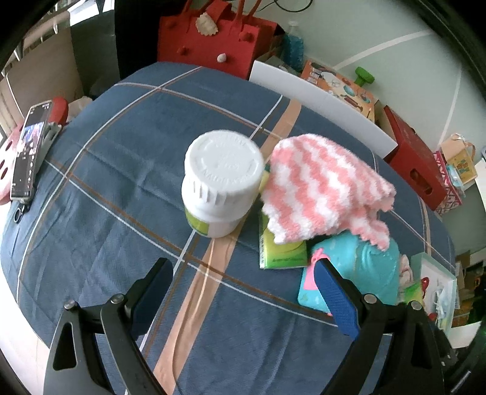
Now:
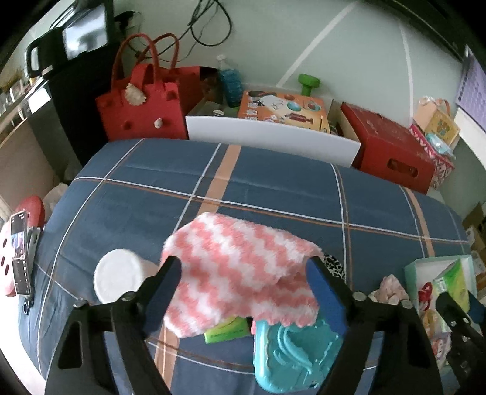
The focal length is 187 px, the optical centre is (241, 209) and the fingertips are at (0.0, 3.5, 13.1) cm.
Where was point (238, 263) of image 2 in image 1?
[354, 176]
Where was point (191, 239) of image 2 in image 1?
[308, 147]
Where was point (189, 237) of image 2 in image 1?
[305, 146]
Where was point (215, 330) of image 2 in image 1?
[280, 252]
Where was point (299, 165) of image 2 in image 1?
[348, 139]
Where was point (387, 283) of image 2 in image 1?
[402, 259]
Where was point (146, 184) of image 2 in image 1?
[209, 103]
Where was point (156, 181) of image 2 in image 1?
[220, 104]
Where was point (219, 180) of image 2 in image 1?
[285, 122]
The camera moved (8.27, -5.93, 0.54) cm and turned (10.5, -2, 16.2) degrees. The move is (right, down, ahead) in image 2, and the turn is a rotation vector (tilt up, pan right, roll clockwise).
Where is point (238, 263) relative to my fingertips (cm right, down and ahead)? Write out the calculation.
Same point in image 1: (354, 176)
Lens distortion: too large to triangulate
Depth ≈ 11.5 cm
Right of the camera = (x − centre x) × depth ÷ focal length = (238 − 241) × 11.5 ÷ 187 = -0.2 cm
Down from the camera = (y − centre y) × depth ÷ focal length = (263 − 209) × 11.5 ÷ 187 = 3.3 cm
Offset = (right, down, depth) − fingertips = (-0.2, 3.3, 11.5) − (0.0, 3.5, 13.1) = (-0.2, -0.2, -1.6) cm
Would closing now pinch that exact spot? yes
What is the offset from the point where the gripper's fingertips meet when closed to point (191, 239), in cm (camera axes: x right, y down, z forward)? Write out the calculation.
Same point in image 1: (308, 147)
Lens distortion: small
With the camera's turn undone = (308, 147) rotated by (-10.5, 2, -16.2) degrees = (297, 166)
Parallax in x = 297 − 191 = 106 px
Pixels from centre = 297 − 241 = 56 px
Depth = (focal length × move right − pixels from centre × move ahead) ÷ parallax = (187 × 8.27 − 56 × 0.54) ÷ 106 = (1546.49 − 30.24) ÷ 106 = 1516.25 ÷ 106 = 14.3 cm
Right of the camera ≈ -4.0 cm
Down from the camera ≈ 2.4 cm
Offset = (right, down, depth) − fingertips = (-4.0, 2.4, 14.3) − (0.0, 3.5, 13.1) = (-4.0, -1.1, 1.2) cm
Would closing now pinch that exact spot? no
